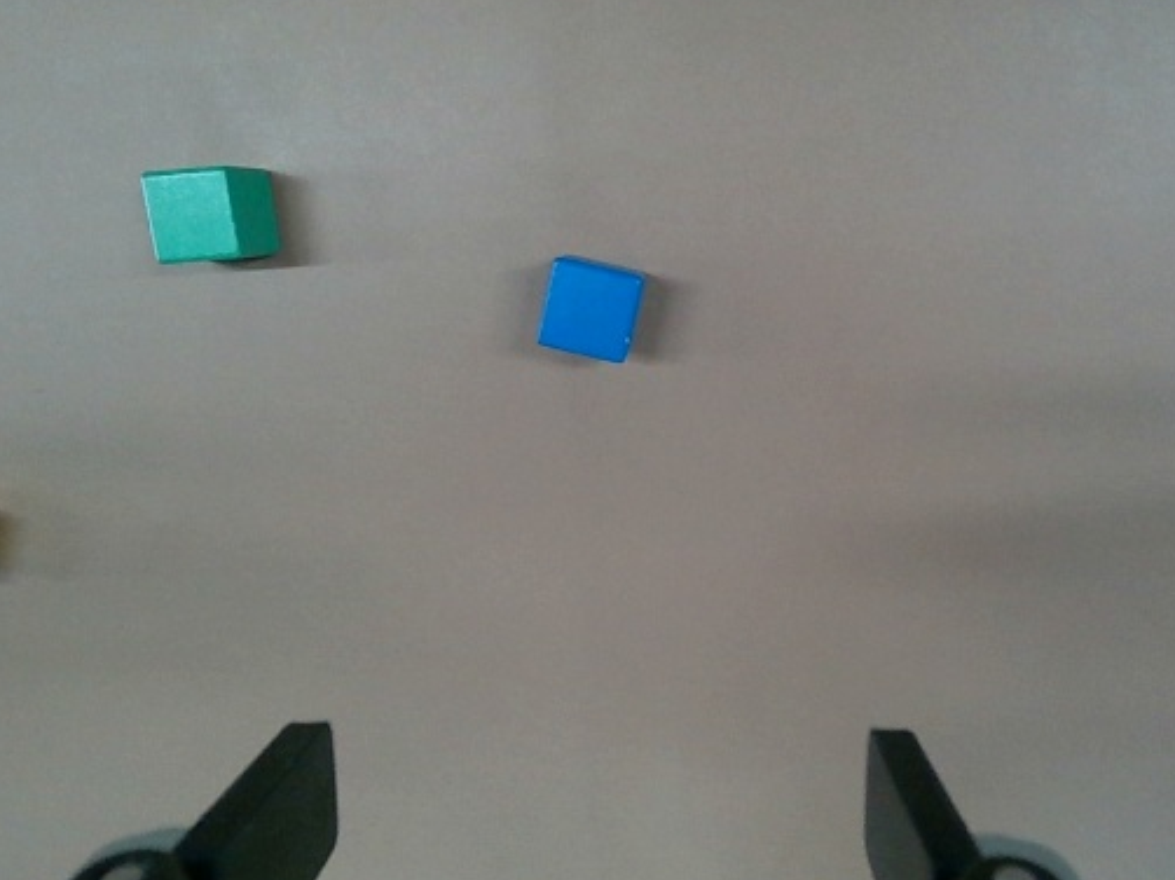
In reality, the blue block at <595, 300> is 5.2cm wide.
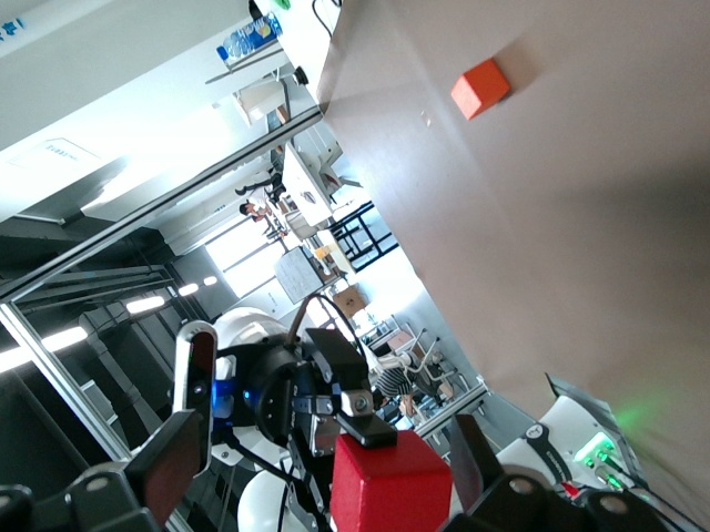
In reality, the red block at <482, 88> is 6.8cm wide.
